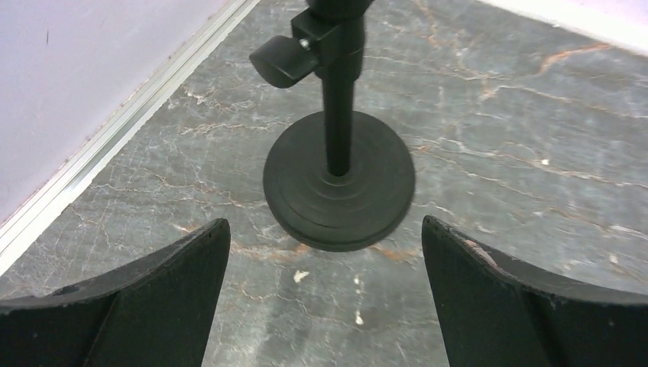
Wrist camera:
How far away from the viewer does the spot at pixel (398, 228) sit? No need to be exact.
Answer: 24 centimetres, roughly.
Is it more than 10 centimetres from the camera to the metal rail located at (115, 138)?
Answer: yes
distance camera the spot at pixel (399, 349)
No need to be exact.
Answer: Looks like 20 centimetres.
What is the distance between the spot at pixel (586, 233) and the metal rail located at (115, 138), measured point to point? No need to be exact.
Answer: 37 centimetres
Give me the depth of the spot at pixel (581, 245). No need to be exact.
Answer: It's 23 centimetres away.
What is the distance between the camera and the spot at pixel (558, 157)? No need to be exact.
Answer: Approximately 25 centimetres.
